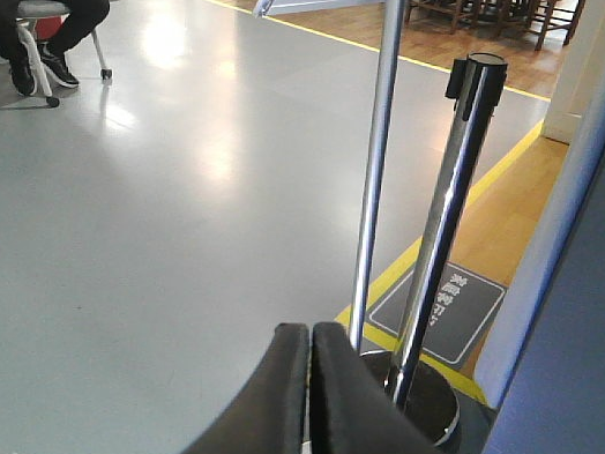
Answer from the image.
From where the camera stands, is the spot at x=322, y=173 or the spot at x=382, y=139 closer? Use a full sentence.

The spot at x=322, y=173 and the spot at x=382, y=139 differ in depth, and the closer of them is the spot at x=382, y=139.

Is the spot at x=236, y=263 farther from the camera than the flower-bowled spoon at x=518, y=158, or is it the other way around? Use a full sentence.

I can't tell, because I don't see any flower-bowled spoon.

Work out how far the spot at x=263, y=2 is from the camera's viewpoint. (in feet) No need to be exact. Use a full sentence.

The distance from the camera to the spot at x=263, y=2 is 2 ft.

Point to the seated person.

x=73, y=1

